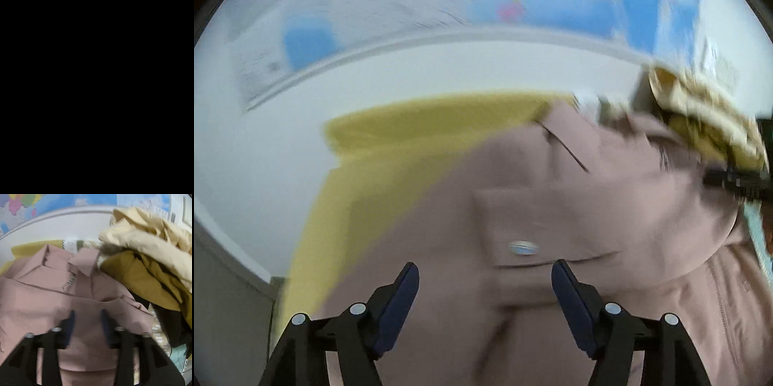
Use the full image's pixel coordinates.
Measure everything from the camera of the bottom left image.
Quick one: depth of the spot at (87, 229)? Answer: 9.1 in
What is the direct line distance between the spot at (119, 291) and the spot at (161, 309)? Answer: 4.2 in
Measure the spot at (28, 275) to the spot at (97, 245), straight line. Answer: 8.7 in
